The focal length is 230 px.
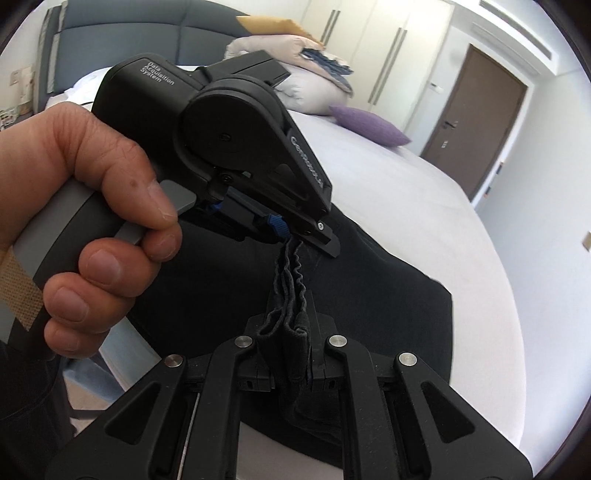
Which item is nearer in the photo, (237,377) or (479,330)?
(237,377)

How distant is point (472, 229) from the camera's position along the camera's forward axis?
425 mm

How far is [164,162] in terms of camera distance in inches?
3.33

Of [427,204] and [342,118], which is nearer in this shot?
[427,204]

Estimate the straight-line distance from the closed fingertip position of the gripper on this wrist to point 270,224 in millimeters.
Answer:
53

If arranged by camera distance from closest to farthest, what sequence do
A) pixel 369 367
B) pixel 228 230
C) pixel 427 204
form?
pixel 369 367
pixel 228 230
pixel 427 204

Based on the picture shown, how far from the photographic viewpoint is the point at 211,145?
0.274ft

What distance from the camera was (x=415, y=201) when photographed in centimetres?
38.9

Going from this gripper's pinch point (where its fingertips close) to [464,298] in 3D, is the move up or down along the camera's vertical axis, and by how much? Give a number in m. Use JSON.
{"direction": "down", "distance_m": 0.038}

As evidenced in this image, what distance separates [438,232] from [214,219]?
348 millimetres

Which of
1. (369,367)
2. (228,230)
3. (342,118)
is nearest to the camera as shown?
(369,367)

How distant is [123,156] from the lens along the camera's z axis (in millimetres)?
62

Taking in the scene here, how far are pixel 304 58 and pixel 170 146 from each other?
1087 millimetres

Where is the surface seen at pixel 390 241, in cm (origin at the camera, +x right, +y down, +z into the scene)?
(11.3, 0.2, 25.3)

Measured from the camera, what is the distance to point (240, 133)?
7.8cm

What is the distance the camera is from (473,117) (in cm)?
175.0

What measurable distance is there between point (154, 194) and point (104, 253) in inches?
1.12

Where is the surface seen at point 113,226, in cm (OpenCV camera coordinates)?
(-7.2, -0.6, 7.0)

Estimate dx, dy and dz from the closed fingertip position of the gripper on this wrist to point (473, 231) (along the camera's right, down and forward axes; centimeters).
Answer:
(41.8, -5.7, 28.6)

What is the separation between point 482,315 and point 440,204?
1.004 ft

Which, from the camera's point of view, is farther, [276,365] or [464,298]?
[464,298]

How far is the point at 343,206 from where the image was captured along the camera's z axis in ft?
0.90

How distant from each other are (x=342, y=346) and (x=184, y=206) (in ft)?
0.28

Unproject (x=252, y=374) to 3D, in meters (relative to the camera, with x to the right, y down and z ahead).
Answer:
(-0.014, 0.046, 0.068)

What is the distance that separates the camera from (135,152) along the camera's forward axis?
2.61 inches

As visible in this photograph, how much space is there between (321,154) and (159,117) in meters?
0.34

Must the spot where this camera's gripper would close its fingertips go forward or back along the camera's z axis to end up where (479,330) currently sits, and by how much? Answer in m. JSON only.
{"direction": "forward", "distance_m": 0.066}
